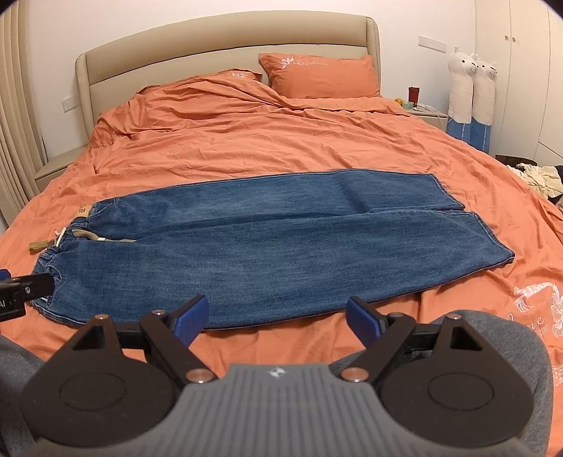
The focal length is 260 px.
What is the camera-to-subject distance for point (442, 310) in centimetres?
30.6

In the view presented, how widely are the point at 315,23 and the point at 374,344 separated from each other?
1.812m

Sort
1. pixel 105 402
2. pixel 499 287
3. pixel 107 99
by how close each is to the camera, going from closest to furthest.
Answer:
pixel 105 402, pixel 499 287, pixel 107 99

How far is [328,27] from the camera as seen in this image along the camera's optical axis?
4.122ft

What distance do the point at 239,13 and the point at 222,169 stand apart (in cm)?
124.5

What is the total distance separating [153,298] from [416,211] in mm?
477

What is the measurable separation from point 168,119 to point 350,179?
2.952 feet

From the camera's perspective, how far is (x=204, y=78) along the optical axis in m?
1.109

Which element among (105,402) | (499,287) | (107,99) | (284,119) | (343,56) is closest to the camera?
(105,402)

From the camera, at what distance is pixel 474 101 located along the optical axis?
137.6 centimetres

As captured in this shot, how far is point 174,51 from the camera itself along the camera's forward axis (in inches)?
46.12

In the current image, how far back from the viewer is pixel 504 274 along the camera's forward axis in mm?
337

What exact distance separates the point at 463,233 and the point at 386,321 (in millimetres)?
456

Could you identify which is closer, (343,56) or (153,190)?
(153,190)

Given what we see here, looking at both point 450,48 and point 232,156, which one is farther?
point 450,48

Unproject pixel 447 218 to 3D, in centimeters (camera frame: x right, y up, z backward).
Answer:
(33.1, 3.6, -44.4)

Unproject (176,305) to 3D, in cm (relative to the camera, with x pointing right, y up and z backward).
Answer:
(-14.8, -9.7, -34.0)

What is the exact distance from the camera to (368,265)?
373 mm

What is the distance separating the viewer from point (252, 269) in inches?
15.60

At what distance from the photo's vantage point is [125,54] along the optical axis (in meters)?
1.089

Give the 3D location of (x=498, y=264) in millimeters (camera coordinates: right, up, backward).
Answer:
(390, -49, -347)

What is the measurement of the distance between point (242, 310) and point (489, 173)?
80.4 cm

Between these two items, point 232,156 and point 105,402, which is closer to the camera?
point 105,402
